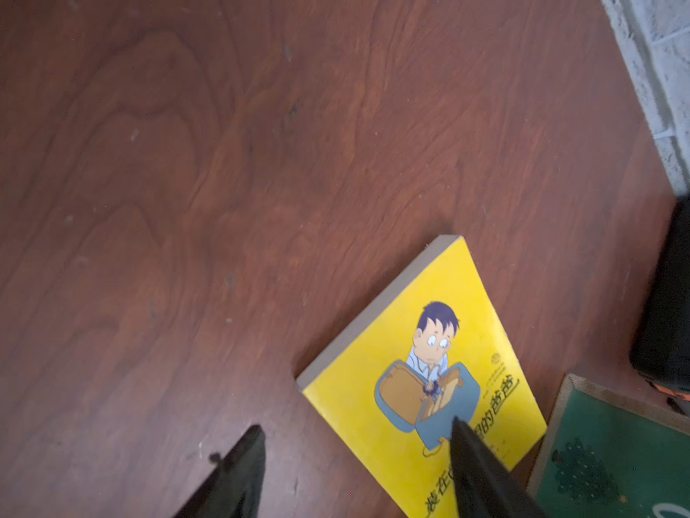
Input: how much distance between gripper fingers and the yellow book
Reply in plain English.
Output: My estimate: 115 millimetres.
